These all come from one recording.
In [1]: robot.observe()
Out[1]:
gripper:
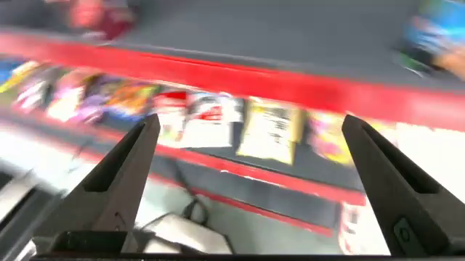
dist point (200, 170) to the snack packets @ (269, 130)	53 centimetres
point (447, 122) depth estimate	21 centimetres
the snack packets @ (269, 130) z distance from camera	64 centimetres
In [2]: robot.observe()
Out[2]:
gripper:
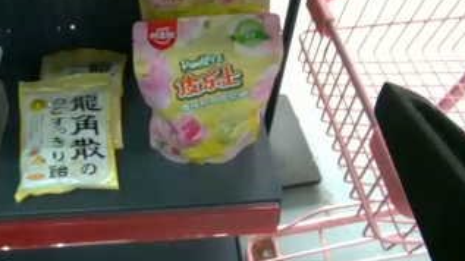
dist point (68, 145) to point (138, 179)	10 centimetres
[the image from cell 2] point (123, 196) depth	60 centimetres
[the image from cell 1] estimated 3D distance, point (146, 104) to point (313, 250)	84 centimetres
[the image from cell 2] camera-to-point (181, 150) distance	63 centimetres
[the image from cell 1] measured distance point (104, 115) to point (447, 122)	86 centimetres
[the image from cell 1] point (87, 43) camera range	32 centimetres
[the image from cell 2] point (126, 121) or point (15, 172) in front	point (15, 172)
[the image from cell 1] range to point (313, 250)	94 centimetres
